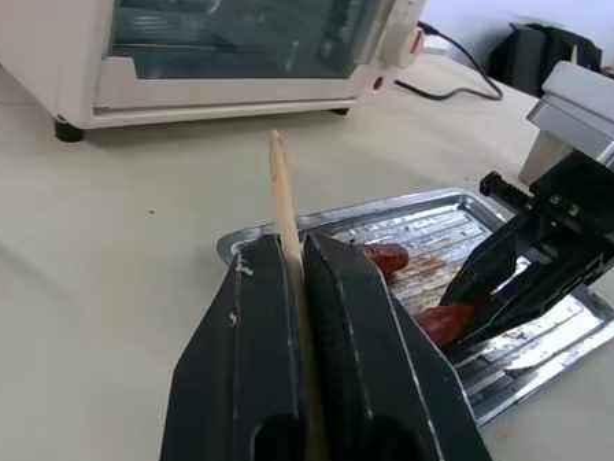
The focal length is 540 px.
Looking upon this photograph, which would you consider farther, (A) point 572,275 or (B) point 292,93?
(B) point 292,93

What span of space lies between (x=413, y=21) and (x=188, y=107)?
241 mm

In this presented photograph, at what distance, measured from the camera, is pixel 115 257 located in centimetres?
24.4

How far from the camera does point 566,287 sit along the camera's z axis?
255 millimetres

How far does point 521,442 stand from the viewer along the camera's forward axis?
0.750 ft

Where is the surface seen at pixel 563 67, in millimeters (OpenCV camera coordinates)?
(102, -65, 221)

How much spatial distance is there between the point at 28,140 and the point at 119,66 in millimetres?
69

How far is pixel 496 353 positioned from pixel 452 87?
0.544 m

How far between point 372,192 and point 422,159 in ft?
0.362

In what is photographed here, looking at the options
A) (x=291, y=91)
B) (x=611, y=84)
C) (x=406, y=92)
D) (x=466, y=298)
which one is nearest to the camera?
(x=611, y=84)

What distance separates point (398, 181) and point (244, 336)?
359 mm

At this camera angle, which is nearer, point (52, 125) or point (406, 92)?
point (52, 125)

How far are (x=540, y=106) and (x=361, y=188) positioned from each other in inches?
6.44

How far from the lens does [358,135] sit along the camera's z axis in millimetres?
470

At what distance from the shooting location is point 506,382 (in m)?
0.249

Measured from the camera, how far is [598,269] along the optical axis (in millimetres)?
255

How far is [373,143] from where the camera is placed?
1.528 ft

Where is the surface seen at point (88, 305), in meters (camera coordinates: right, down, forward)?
(-0.091, 0.031, 0.216)

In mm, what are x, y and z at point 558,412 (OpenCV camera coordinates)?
(110, 80, 248)

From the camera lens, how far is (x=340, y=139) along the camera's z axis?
1.482 feet

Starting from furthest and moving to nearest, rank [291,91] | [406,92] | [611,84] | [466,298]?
[406,92]
[291,91]
[466,298]
[611,84]

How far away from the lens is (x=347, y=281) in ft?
0.248

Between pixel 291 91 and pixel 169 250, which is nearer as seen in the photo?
pixel 169 250
